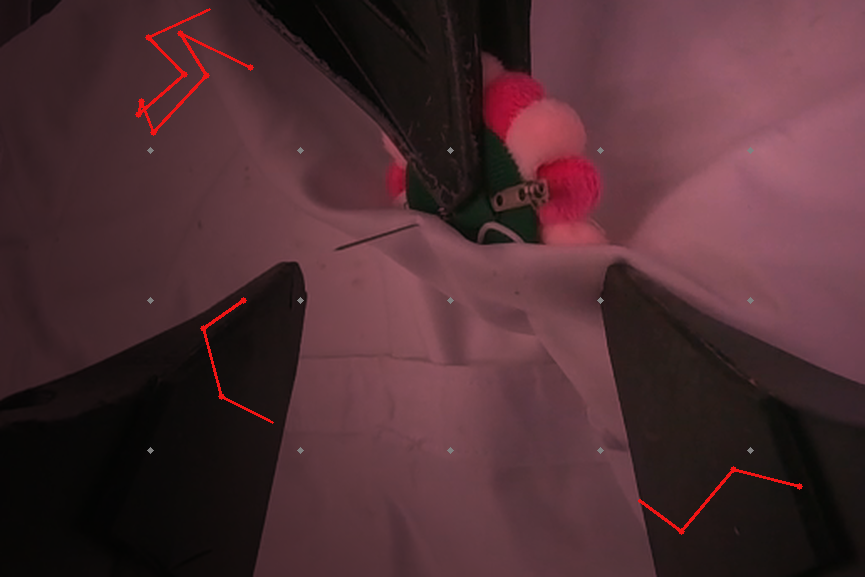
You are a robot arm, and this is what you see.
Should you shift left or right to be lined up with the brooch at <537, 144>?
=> right
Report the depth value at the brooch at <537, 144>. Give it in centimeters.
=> 14.3
